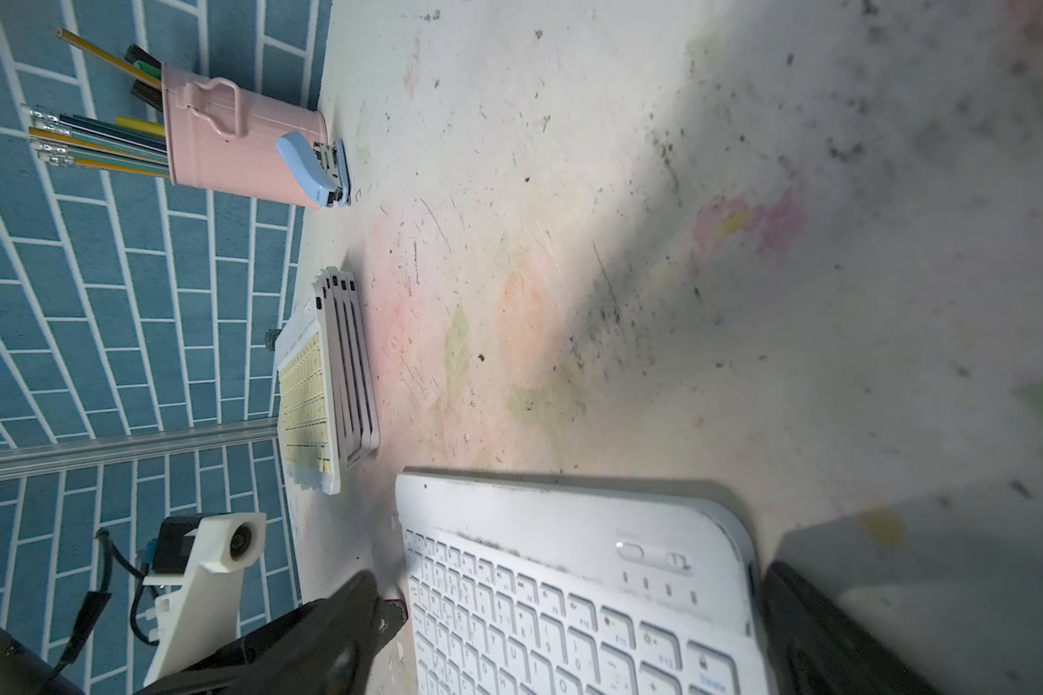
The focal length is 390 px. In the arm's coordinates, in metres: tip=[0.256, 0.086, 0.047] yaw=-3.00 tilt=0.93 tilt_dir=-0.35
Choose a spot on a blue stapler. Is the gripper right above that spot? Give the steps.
Blue stapler: at (318, 163)
Where the gripper would land: (652, 534)
Error right in the image ≈ -0.330 m
Error up in the image ≈ 0.189 m
Image right, in the arm's axes = (cos(yaw), sin(yaw)) = (cos(-3.00), sin(-3.00)) = (-0.990, -0.141)
Image up, in the arm's axes = (-sin(yaw), cos(yaw)) = (0.141, -0.990)
Move = error right * image right + error up * image up = -0.330 * (-0.990, -0.141) + 0.189 * (0.141, -0.990) = (0.353, -0.141) m
New position = tip + move = (0.256, 0.086) + (0.353, -0.141) = (0.609, -0.055) m
Distance to move = sqrt(0.353^2 + (-0.141)^2) = 0.380 m
Lined up (within 0.02 m)? 0.380 >= 0.02, so no
